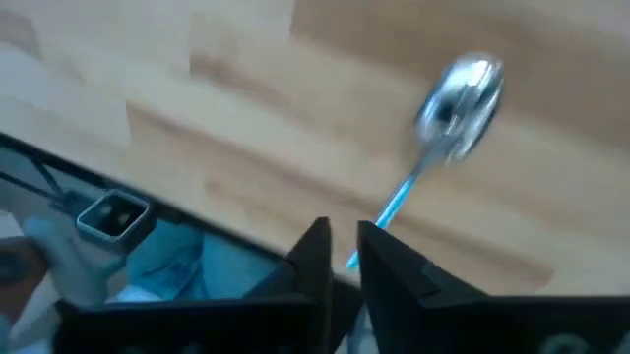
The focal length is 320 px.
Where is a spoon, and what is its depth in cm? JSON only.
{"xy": [458, 109], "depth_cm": 16.8}
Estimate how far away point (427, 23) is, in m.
0.155
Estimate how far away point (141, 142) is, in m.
0.269
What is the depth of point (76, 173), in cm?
32.5
